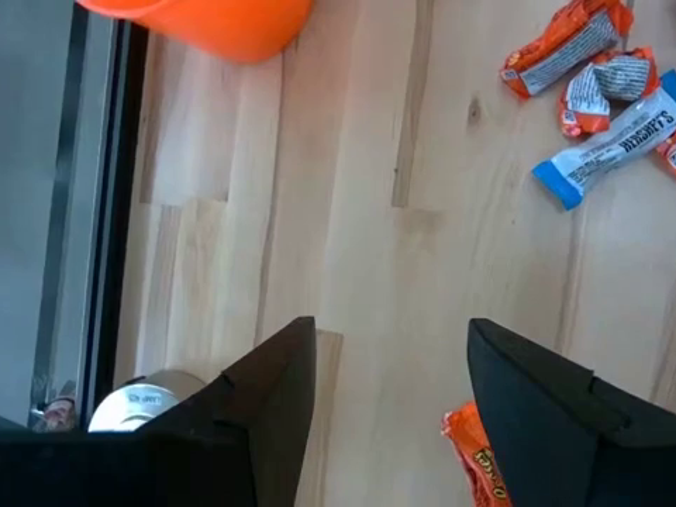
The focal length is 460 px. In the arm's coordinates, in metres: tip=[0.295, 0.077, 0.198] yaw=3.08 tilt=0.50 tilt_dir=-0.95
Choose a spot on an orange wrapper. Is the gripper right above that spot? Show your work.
Orange wrapper: pixel (462, 424)
Where the gripper would land: (468, 296)
Gap right in the picture ≈ -0.004 m
Gap up in the picture ≈ -0.082 m
Picture right, in the arm's axes = (cos(yaw), sin(yaw)) = (cos(3.08), sin(3.08)) = (-0.998, 0.062)
Picture up, in the arm's axes = (-sin(yaw), cos(yaw)) = (-0.062, -0.998)
Move = gap right × picture right + gap up × picture up = -0.004 × (-0.998, 0.062) + (-0.082) × (-0.062, -0.998) = (0.009, 0.082) m
Target = tip + move = (0.295, 0.077) + (0.009, 0.082) = (0.304, 0.159) m
Length of the move = √(0.009² + 0.082²) = 0.082 m
Lined up (within 0.02 m)? 0.082 ≥ 0.02, so no
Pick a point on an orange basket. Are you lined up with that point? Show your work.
Orange basket: pixel (242, 28)
Where the gripper would land: (468, 296)
Gap right in the picture ≈ -0.134 m
Gap up in the picture ≈ 0.172 m
Picture right, in the arm's axes = (cos(yaw), sin(yaw)) = (cos(3.08), sin(3.08)) = (-0.998, 0.062)
Picture up, in the arm's axes = (-sin(yaw), cos(yaw)) = (-0.062, -0.998)
Move = gap right × picture right + gap up × picture up = -0.134 × (-0.998, 0.062) + 0.172 × (-0.062, -0.998) = (0.123, -0.180) m
Target = tip + move = (0.295, 0.077) + (0.123, -0.180) = (0.418, -0.103) m
Length of the move = √(0.123² + (-0.180)²) = 0.218 m
Lined up (within 0.02 m)? 0.218 ≥ 0.02, so no
